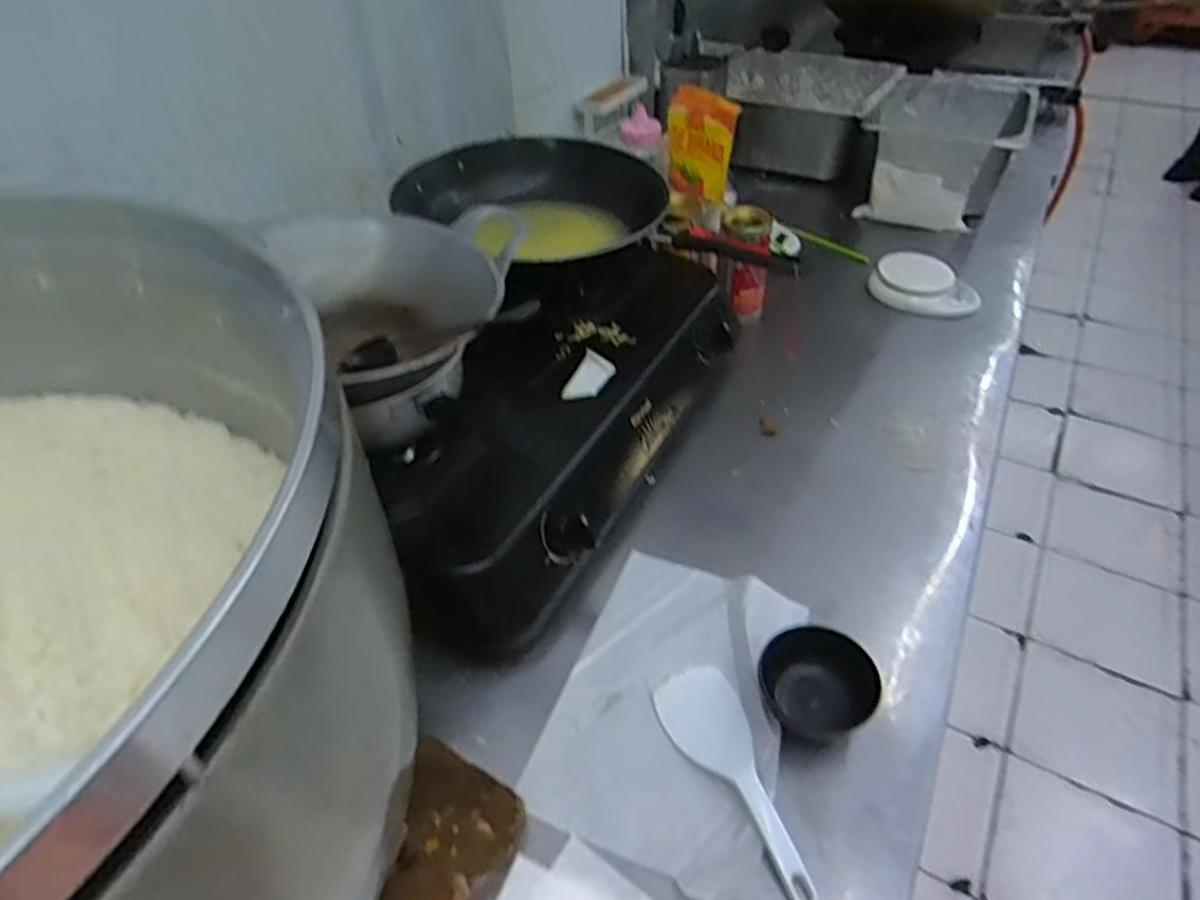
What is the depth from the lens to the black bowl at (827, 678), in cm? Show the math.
Edges: (759, 685), (882, 685)
True size across the view ≈ 10.3 cm
Apparent size = 882 − 759 = 123 px
Focal length ≈ 720 px
Distance = focal length × true size ÷ apparent size = 720 × 10.3 ÷ 123 = 60.3 cm
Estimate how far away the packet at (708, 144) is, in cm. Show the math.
Edges: (706, 88), (687, 194)
True size across the view ≈ 15.5 cm
Apparent size = √((706 − 687)² + (194 − 88)²) = 108 px
Distance = focal length × true size ÷ apparent size = 720 × 15.5 ÷ 108 = 103.3 cm
